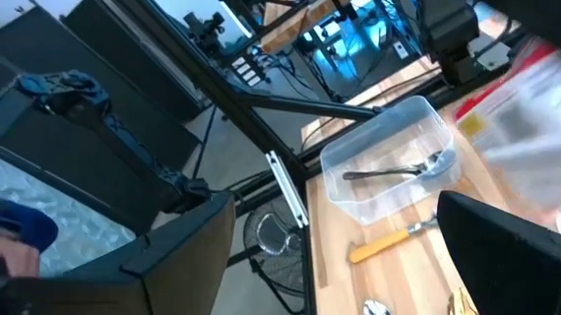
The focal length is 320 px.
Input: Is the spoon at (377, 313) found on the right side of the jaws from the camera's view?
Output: Yes.
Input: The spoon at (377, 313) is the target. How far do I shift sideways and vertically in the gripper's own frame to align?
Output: Right by 0.068 meters, down by 0.265 meters.
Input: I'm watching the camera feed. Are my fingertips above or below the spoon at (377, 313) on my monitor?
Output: Above.
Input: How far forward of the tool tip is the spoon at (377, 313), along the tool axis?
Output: Around 0.204 meters.
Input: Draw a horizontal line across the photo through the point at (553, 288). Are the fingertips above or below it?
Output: Above.
